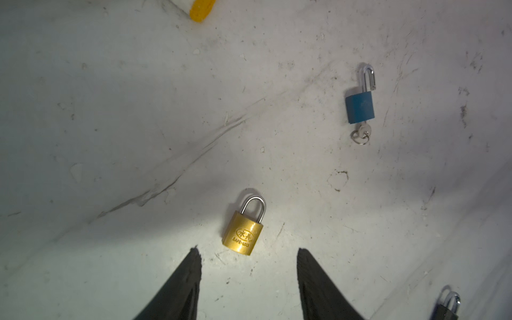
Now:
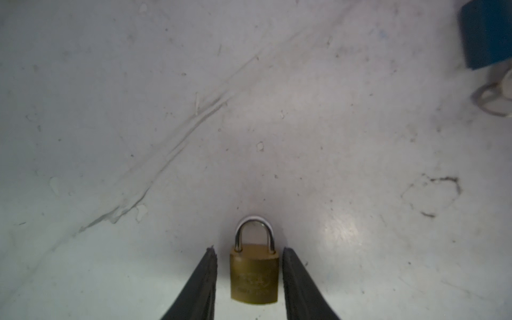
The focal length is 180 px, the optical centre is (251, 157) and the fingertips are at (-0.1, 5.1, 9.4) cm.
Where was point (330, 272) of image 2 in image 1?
[296, 227]
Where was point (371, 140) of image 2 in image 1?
[315, 151]
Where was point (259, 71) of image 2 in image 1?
[265, 106]
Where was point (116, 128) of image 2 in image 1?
[159, 127]
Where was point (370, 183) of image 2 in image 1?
[314, 173]
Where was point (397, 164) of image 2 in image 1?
[325, 164]
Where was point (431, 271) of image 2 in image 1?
[339, 220]
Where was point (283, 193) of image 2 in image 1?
[273, 179]
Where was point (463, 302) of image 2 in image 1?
[351, 235]
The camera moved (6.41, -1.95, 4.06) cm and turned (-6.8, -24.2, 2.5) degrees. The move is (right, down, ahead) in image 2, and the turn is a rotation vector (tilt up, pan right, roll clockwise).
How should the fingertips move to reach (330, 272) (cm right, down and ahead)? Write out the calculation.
Match in image 1: (296, 227)
Lens distortion: small
Without the rotation = (296, 227) rotated by (6.8, 24.2, -2.5) degrees = (392, 212)
Shift in x = 392 - 330 = 62 px
Pixels from centre = 392 - 251 = 141 px
Depth = (focal length · move right - pixels from centre · move ahead) / shift = (180 · 6.41 - 141 · 4.06) / 62 = (1153.8 - 572.46) / 62 = 581.34 / 62 = 9.4 cm
Right of the camera ≈ 4.1 cm
Down from the camera ≈ 5.6 cm
From the fingertips = (right, down, depth) - fingertips = (4.1, 5.6, 9.4) - (-0.1, 5.1, 9.4) = (4.2, 0.5, 0.0) cm
Between the fingers? maybe
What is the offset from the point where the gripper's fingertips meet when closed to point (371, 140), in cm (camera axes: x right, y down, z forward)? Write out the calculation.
Match in image 1: (315, 151)
Lens distortion: small
Without the rotation = (315, 151) rotated by (6.8, 24.2, -2.5) degrees = (424, 118)
Shift in x = 424 - 371 = 53 px
Pixels from centre = 424 - 251 = 173 px
Depth = (focal length · move right - pixels from centre · move ahead) / shift = (180 · 6.41 - 173 · 4.06) / 53 = (1153.8 - 702.38) / 53 = 451.42 / 53 = 8.5 cm
Right of the camera = (x - centre x) · depth / focal length = (371 - 251) · 8.5 / 180 = 5.7 cm
Down from the camera = (y - centre y) · depth / focal length = (140 - 157) · 8.5 / 180 = -0.8 cm
From the fingertips = (right, down, depth) - fingertips = (5.7, -0.8, 8.5) - (-0.1, 5.1, 9.4) = (5.8, -5.9, -0.9) cm
Between the fingers? no
